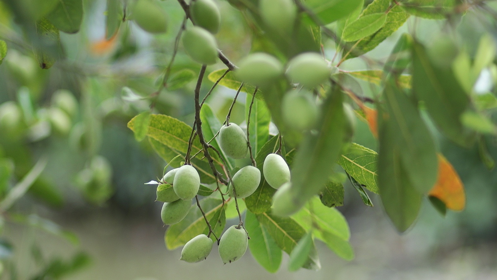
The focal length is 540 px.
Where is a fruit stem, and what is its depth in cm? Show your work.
Pixel: (248, 129)
Endpoints: (252, 164), (256, 87)
Size in pixels = √((256 − 252)² + (164 − 87)²) = 77 px
Real size ≈ 6.8 cm
Depth = focal length × real size ÷ size in pixels = 540 × 6.8 ÷ 77 = 47.7 cm
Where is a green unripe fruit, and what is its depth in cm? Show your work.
Pixel: (259, 68)
Endpoints: (235, 72), (282, 67)
Size in pixels = √((282 − 235)² + (72 − 67)²) = 47 px
Real size ≈ 2.8 cm
Depth = focal length × real size ÷ size in pixels = 540 × 2.8 ÷ 47 = 32.2 cm
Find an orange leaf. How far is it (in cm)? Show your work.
Pixel: (449, 186)
Endpoints: (439, 153), (456, 210)
Size in pixels = √((456 − 439)² + (210 − 153)²) = 59 px
Real size ≈ 4.6 cm
Depth = focal length × real size ÷ size in pixels = 540 × 4.6 ÷ 59 = 42.1 cm
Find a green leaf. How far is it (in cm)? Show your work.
Pixel: (319, 150)
Endpoints: (298, 204), (342, 93)
Size in pixels = √((342 − 298)² + (204 − 93)²) = 119 px
Real size ≈ 7.0 cm
Depth = focal length × real size ÷ size in pixels = 540 × 7.0 ÷ 119 = 31.8 cm
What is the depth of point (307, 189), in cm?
31.3
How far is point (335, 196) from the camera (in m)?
0.499
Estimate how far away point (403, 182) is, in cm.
34.3
